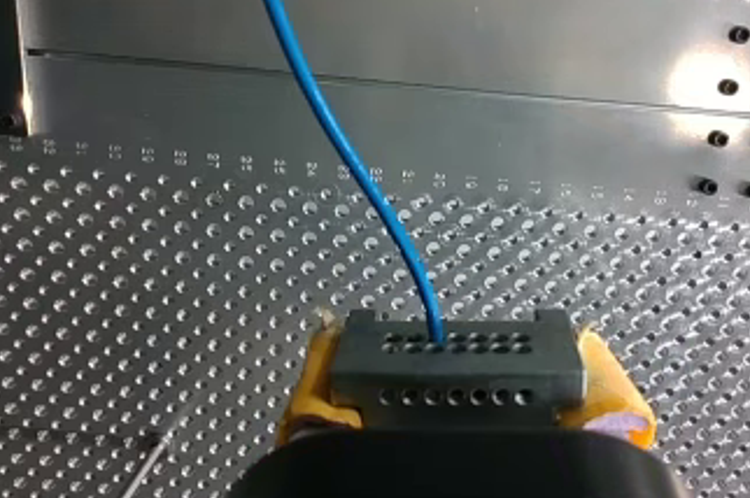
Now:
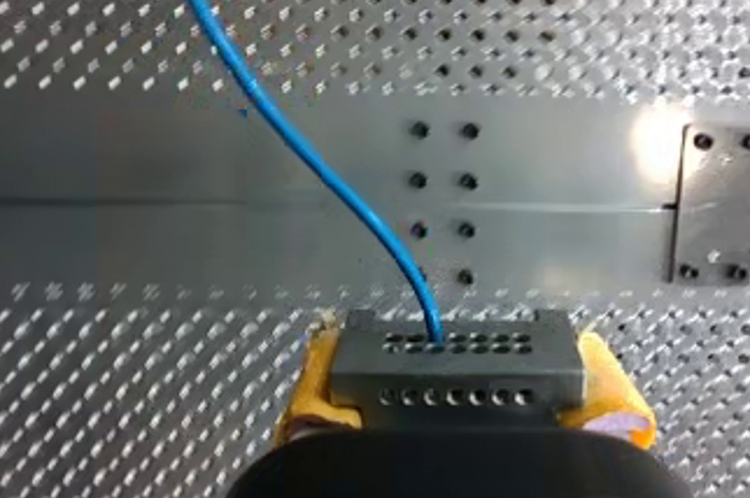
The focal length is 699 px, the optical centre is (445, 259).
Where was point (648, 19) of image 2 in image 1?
out of view
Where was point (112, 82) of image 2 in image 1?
out of view
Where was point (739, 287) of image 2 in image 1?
out of view
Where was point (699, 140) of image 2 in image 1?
out of view
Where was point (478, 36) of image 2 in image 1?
out of view
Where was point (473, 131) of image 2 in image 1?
out of view
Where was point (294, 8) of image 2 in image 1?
out of view
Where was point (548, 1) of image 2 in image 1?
out of view
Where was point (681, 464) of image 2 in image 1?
out of view
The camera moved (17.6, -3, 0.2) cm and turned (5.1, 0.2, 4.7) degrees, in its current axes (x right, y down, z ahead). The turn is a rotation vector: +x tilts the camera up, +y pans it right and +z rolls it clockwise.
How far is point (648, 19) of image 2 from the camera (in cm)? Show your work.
Same point in image 1: out of view, so can't triangulate
Depth ~ 41.2 cm
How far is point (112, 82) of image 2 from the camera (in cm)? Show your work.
Same point in image 1: out of view, so can't triangulate
Depth ~ 41.1 cm
